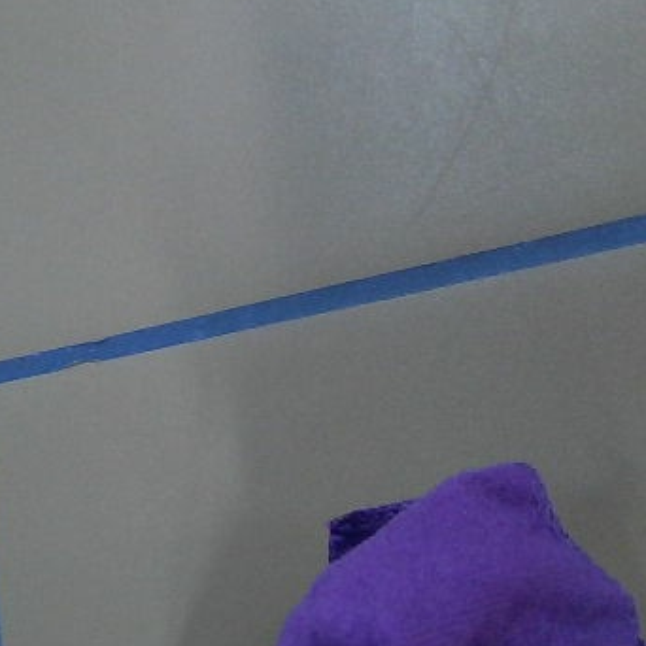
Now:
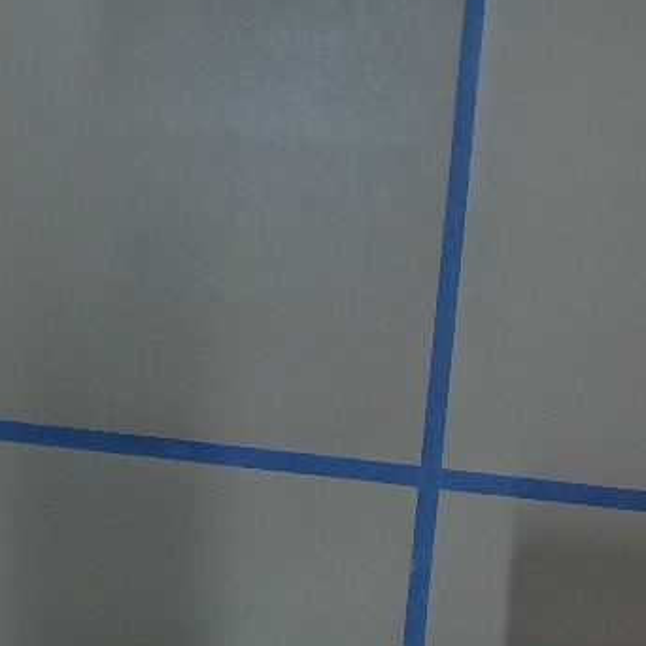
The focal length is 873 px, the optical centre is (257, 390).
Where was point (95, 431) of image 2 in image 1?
[514, 245]
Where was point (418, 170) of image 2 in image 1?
out of view
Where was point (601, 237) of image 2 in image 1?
out of view
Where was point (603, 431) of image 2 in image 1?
out of view
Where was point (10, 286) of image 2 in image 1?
[351, 115]
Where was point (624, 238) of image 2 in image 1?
out of view
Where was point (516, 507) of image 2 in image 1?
out of view
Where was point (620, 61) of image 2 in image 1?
out of view
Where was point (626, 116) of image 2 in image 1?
out of view
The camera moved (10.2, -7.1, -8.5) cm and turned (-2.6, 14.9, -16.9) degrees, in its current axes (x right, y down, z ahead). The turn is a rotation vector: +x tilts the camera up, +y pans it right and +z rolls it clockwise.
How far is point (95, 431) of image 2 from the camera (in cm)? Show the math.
Match in image 1: (514, 245)
Lens distortion: small
Without the rotation = (514, 245) rotated by (2.6, -14.9, 16.9) degrees = (319, 258)
Disparity in x = 319 - 95 = 224 px
Pixels from centre = 319 - 257 = 62 px
Depth = (focal length * move right - pixels from centre * move ahead) / disparity = (873 * 10.2 - 62 * (-8.5)) / 224 = (8904.6 - (-527)) / 224 = 9431.6 / 224 = 42.1 cm
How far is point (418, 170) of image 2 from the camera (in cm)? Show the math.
Match in image 1: out of view, so can't triangulate
Depth ~ 43.4 cm
